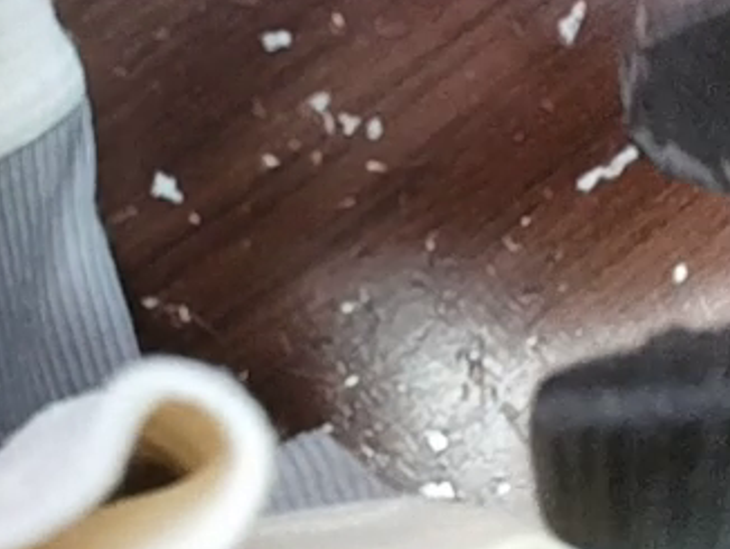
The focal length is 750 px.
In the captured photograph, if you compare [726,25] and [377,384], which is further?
[377,384]

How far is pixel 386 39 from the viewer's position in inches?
3.81

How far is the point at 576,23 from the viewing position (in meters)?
0.10

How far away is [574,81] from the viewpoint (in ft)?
0.34

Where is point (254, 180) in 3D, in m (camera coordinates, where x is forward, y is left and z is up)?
(0.096, 0.014, 0.012)

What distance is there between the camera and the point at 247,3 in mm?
93

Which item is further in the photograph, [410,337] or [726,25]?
[410,337]

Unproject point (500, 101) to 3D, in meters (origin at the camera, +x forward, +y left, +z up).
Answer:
(0.101, -0.019, 0.023)

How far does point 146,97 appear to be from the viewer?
0.09 metres

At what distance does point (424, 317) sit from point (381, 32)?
0.04 metres

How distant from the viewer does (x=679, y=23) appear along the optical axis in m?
0.07

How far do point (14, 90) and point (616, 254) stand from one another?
8.5 centimetres

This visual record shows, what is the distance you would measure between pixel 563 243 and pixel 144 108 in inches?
2.38

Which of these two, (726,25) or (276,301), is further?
(276,301)

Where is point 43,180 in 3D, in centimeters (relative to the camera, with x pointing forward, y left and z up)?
(8.6, 3.9, 1.1)

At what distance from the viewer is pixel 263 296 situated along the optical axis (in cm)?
9.9

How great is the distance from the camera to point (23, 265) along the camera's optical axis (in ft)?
0.28

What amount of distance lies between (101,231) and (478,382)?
56 millimetres

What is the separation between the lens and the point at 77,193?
0.09m

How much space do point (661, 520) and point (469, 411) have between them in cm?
6.6

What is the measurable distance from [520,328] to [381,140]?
3.3 cm
